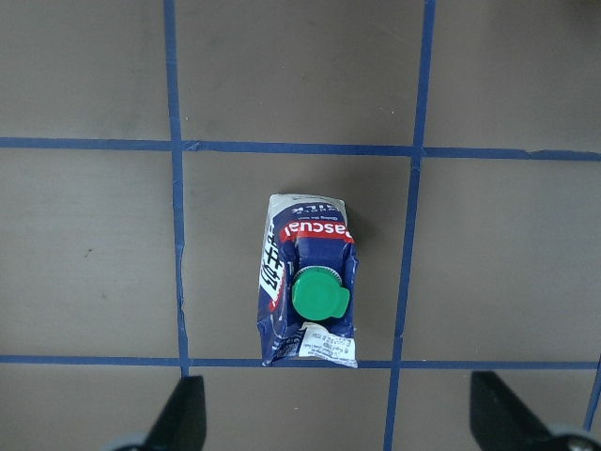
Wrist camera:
[request] Length of the straight line joining the surface at (384, 361) and the surface at (474, 198)? Reply in plain English.
[reply] roughly 20.5 cm
[request] Distance of the surface at (260, 422) relative to the surface at (124, 266)? Reply in plain English.
[reply] Close to 24.0 cm.
[request] Checking: how far is the surface at (398, 285) from my camera right now? Reply in plain English.
[reply] The surface at (398, 285) sits about 47.1 cm away.
